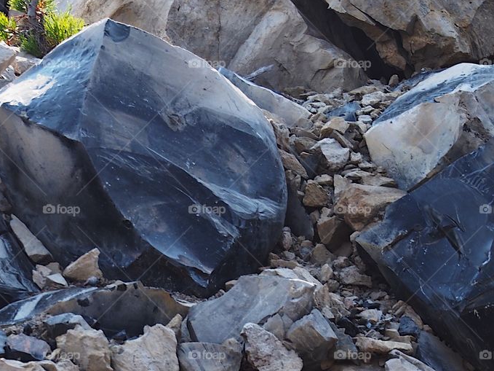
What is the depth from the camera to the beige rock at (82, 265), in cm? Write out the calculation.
Opposite edges: (62, 273), (102, 273)
True span across the view ≈ 22.5 cm
Apparent span = 102 − 62 = 40 px
Focal length ≈ 860 px
Depth = focal length × true span / apparent span = 860 × 22.5 / 40 = 483.8 cm
